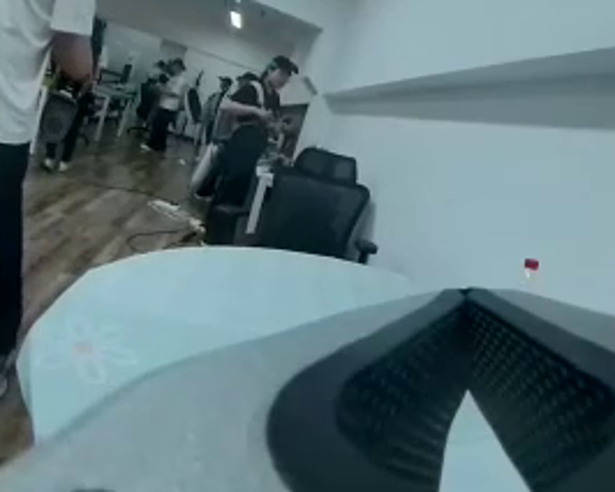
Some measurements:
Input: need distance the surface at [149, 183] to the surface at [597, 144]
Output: about 4.08 m
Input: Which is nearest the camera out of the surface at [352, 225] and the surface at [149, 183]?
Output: the surface at [352, 225]
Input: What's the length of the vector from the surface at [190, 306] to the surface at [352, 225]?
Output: about 1.27 m
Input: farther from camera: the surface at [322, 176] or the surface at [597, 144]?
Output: the surface at [322, 176]
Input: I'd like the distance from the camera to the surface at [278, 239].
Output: about 1.95 m
